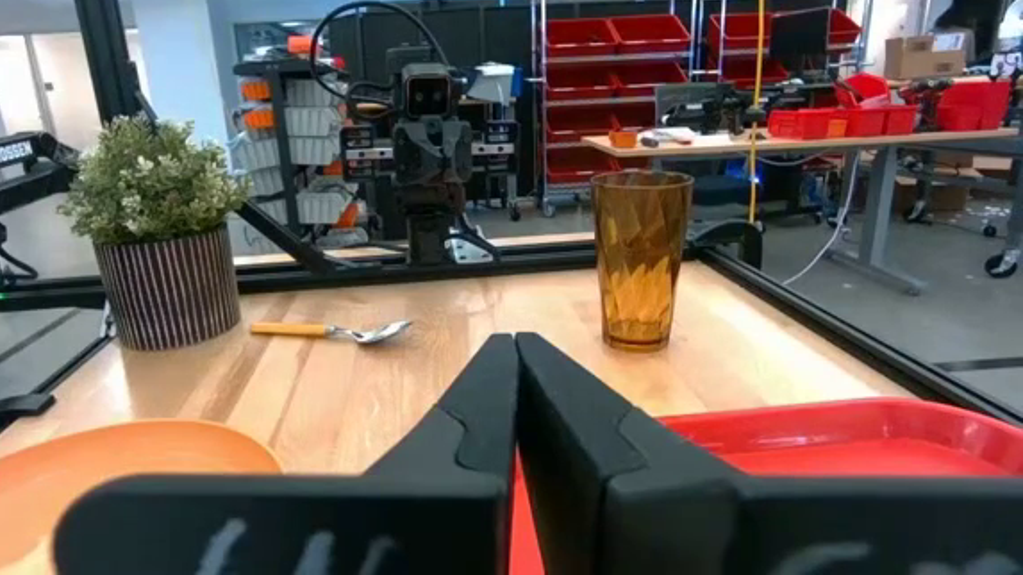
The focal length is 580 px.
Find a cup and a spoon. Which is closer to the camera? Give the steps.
Cup: pixel (640, 199), depth ≈ 49.3 cm
Spoon: pixel (311, 331), depth ≈ 60.3 cm
Comparison: 49.3 < 60.3
Closer to the camera: cup
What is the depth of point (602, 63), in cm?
431.0
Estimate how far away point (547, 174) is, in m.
4.44
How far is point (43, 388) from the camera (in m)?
0.52
